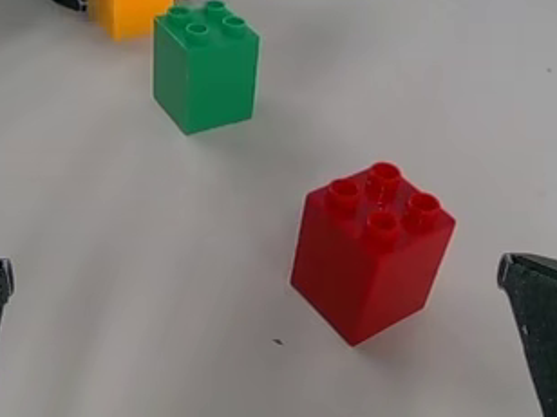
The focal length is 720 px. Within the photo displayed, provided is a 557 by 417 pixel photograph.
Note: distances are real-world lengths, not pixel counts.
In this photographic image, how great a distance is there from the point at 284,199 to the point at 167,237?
0.160ft

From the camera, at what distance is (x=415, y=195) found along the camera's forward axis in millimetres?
212

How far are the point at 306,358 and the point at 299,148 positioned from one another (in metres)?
0.108

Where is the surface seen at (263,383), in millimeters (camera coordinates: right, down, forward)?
(-5, 51, 206)

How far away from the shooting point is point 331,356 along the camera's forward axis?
0.216 metres

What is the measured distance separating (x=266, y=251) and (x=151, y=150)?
0.239ft

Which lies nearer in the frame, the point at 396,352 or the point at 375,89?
the point at 396,352

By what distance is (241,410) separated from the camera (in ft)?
0.650

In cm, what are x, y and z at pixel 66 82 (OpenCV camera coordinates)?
(-9.7, -5.8, 31.9)

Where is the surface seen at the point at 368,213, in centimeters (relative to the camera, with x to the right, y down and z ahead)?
(2.6, 0.2, 21.2)

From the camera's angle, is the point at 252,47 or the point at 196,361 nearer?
the point at 196,361

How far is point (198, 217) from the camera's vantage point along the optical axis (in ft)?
0.848

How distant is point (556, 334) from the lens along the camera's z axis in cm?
9.2

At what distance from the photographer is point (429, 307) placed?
0.771 ft

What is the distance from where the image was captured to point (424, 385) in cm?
21.1

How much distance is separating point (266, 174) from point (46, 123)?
0.097m

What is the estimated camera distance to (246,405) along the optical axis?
199 millimetres

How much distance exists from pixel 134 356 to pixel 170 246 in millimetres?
49

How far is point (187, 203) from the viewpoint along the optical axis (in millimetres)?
264

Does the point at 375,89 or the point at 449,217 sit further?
the point at 375,89

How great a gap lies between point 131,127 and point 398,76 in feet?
0.436
